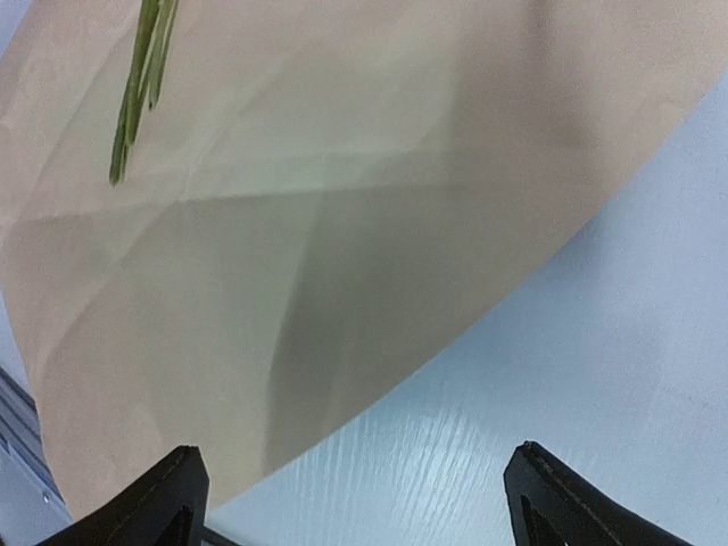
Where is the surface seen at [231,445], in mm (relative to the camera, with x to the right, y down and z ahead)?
(-60, 83, 172)

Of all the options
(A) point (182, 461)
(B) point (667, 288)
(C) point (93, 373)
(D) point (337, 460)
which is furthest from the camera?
(C) point (93, 373)

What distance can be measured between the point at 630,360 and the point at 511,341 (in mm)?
47

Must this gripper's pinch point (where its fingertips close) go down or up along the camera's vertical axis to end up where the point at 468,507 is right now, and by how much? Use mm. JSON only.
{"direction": "down", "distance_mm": 44}

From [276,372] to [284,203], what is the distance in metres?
0.071

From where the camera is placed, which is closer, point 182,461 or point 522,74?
point 182,461

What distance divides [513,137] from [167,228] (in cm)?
16.0

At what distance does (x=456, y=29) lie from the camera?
12.9 cm

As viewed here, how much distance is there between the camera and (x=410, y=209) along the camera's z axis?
0.458 ft

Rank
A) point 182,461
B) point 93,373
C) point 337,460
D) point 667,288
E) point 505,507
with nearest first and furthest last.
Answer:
point 182,461, point 667,288, point 505,507, point 337,460, point 93,373

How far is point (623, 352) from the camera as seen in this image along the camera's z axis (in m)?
0.116

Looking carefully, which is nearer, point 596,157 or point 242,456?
point 596,157

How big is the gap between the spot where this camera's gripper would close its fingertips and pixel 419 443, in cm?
5.5

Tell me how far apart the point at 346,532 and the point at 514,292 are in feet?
0.428

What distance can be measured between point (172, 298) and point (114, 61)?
0.536ft

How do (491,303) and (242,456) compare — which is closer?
(491,303)

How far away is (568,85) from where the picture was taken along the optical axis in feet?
0.385

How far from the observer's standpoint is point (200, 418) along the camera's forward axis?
17.8 centimetres

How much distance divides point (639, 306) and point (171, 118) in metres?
0.225

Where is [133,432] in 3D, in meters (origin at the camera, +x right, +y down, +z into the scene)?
(-0.135, 0.096, 0.198)

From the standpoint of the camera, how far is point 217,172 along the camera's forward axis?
0.167 meters

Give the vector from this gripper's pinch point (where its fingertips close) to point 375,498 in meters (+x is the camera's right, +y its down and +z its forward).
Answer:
(0.006, 0.045, 0.055)

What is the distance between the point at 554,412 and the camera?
0.409 ft

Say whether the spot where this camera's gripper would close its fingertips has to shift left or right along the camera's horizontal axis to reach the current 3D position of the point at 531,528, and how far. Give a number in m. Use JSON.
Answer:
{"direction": "right", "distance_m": 0.043}

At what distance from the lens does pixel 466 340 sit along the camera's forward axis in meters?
0.135

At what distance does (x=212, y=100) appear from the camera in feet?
0.548

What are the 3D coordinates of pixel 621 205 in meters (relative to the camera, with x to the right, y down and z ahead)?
(0.093, -0.024, 0.114)
